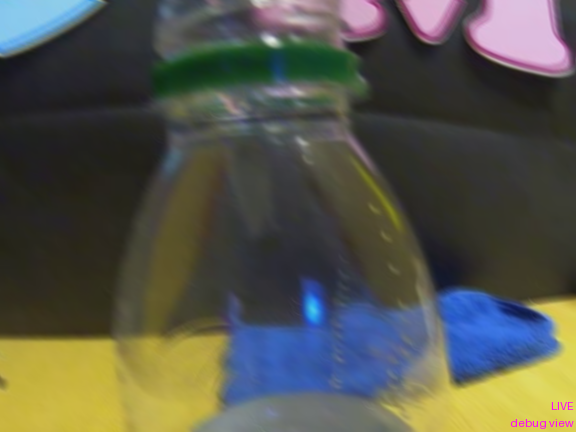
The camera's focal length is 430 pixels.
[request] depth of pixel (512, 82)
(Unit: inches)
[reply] 16.7 inches
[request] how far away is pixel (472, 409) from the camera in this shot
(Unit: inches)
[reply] 12.7 inches
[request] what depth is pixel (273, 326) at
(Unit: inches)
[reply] 3.1 inches
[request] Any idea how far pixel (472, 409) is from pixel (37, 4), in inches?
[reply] 23.7 inches
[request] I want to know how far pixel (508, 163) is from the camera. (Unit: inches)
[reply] 18.5 inches
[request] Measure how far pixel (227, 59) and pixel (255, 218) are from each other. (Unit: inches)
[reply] 1.5 inches
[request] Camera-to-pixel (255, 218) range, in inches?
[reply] 3.1 inches
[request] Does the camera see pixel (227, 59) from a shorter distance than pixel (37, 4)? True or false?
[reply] true
